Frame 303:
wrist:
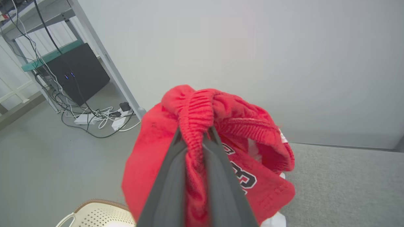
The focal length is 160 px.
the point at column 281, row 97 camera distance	47 centimetres.
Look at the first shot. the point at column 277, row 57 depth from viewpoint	40 centimetres.
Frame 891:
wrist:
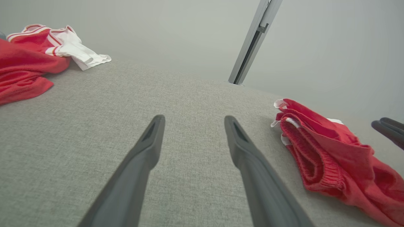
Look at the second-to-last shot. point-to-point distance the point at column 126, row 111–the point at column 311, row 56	119 centimetres.
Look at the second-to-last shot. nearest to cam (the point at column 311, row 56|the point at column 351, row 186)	The point at column 351, row 186.
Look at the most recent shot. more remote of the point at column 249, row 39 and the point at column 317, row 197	The point at column 249, row 39.
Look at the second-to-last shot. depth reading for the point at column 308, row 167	25 centimetres.
